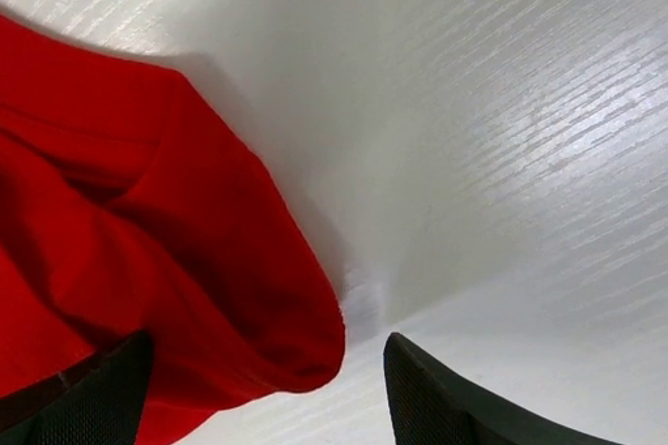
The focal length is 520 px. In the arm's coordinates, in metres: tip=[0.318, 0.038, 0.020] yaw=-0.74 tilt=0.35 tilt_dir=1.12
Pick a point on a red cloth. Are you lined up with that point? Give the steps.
Red cloth: at (58, 202)
Going straight down, the gripper lands at: (266, 343)
Error right in the image ≈ -0.056 m
Error up in the image ≈ 0.040 m
Image right, in the arm's axes = (cos(yaw), sin(yaw)) = (cos(-0.74), sin(-0.74)) = (0.738, -0.674)
Image up, in the arm's axes = (-sin(yaw), cos(yaw)) = (0.674, 0.738)
Move = error right × image right + error up × image up = -0.056 × (0.738, -0.674) + 0.040 × (0.674, 0.738) = (-0.014, 0.067) m
Target = tip + move = (0.318, 0.038) + (-0.014, 0.067) = (0.304, 0.105) m
Length of the move = √((-0.014)² + 0.067²) = 0.068 m
Lined up (within 0.02 m)? 0.068 ≥ 0.02, so no
